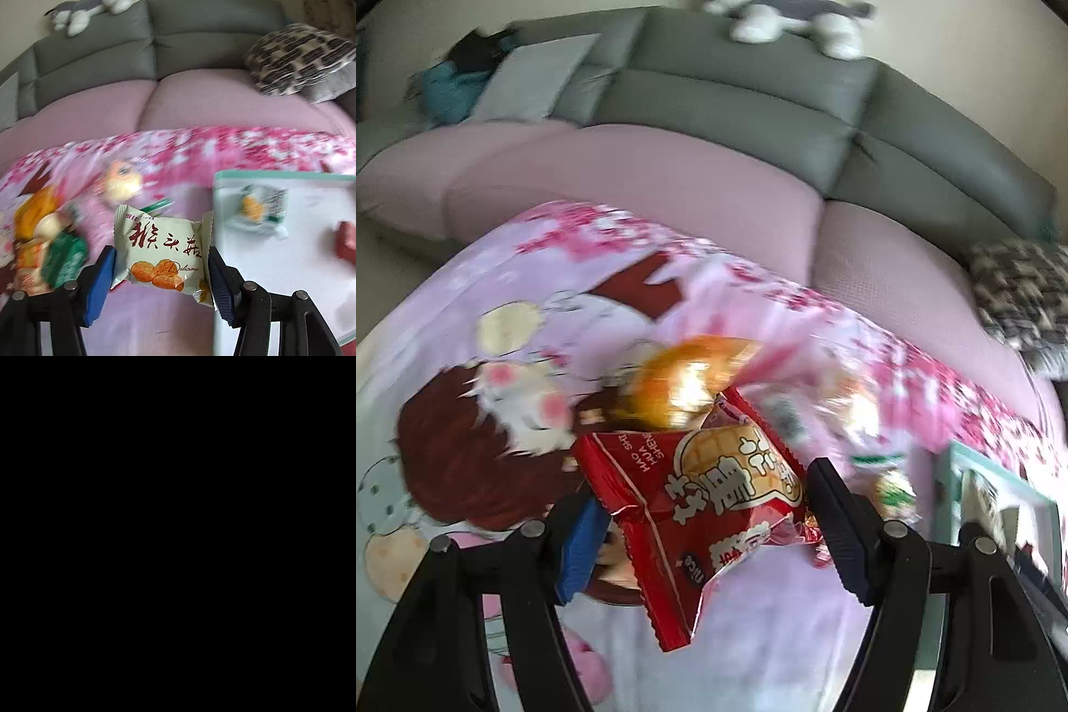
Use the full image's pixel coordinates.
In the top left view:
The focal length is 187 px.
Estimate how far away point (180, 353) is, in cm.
13.6
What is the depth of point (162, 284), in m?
0.096
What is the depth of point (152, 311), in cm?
17.0
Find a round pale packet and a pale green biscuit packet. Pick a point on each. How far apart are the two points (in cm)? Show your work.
Round pale packet: pixel (121, 183), depth ≈ 24.0 cm
Pale green biscuit packet: pixel (162, 256), depth ≈ 10.5 cm
Difference in the image plane ≈ 7.4 cm
Depth difference = 24.0 - 10.5 = 13.5 cm
Total distance = √(difference in the image plane² + depth difference²) = √(7.4² + 13.5²) = 15.4 cm
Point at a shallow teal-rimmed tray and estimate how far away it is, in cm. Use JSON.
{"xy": [306, 176], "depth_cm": 21.1}
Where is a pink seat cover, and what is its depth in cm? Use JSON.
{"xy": [124, 107], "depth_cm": 55.4}
